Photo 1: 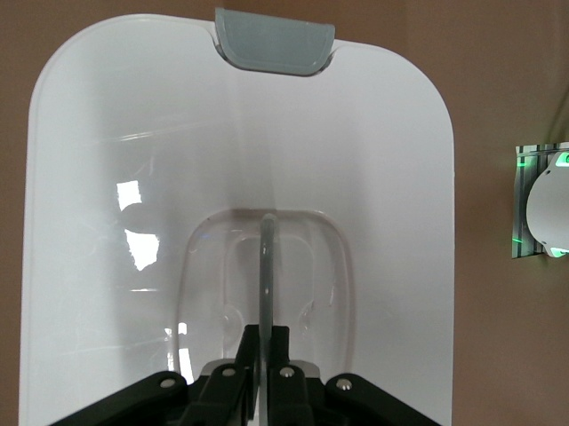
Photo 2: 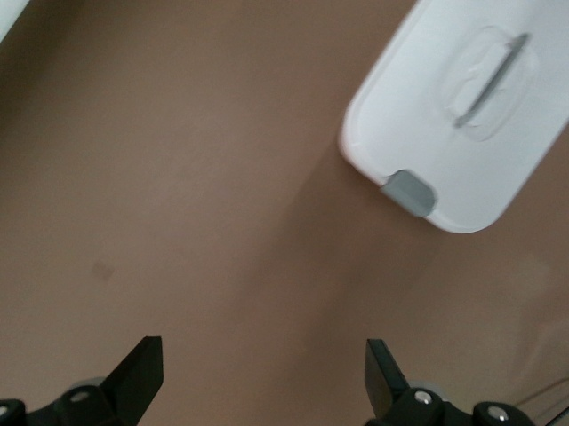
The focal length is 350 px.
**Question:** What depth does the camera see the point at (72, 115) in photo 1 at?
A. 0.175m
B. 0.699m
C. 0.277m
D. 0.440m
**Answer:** A

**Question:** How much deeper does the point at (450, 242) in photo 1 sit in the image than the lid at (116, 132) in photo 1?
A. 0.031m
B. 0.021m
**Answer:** A

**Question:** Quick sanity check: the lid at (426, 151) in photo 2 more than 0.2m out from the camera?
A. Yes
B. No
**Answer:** A

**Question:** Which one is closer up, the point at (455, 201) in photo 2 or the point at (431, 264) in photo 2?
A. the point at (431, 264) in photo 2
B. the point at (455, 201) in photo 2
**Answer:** B

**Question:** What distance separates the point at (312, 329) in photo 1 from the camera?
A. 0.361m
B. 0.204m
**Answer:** B

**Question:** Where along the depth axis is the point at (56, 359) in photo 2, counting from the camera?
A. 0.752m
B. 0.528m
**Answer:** B

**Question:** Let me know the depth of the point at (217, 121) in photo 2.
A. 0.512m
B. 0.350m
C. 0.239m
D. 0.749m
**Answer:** A

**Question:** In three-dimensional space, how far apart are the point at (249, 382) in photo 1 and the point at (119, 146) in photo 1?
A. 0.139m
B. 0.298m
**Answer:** A

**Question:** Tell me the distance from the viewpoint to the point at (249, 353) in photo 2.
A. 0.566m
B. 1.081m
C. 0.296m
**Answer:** A

